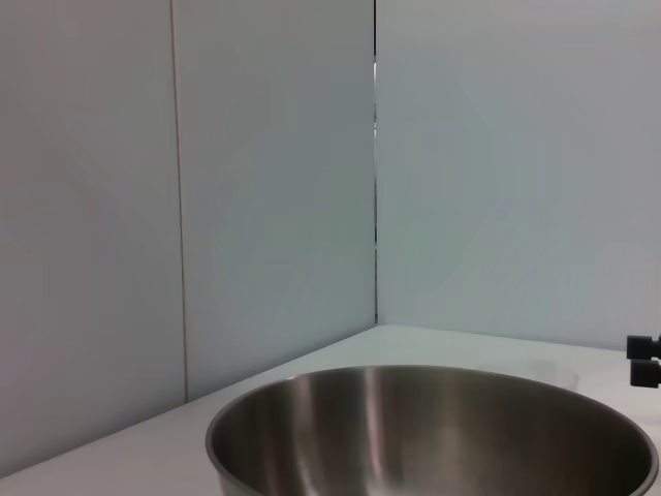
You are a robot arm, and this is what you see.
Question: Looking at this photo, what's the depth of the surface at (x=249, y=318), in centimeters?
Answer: Roughly 72.3 centimeters from the viewpoint.

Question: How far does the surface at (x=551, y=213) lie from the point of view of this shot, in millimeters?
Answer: It's 829 millimeters away.

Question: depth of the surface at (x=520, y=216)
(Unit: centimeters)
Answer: Estimated at 85.0 centimeters.

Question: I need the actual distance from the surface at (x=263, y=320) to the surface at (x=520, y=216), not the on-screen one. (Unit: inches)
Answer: Estimated: 14.7 inches.

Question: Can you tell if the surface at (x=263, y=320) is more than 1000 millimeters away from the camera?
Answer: no

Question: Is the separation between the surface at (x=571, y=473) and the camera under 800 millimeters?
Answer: yes

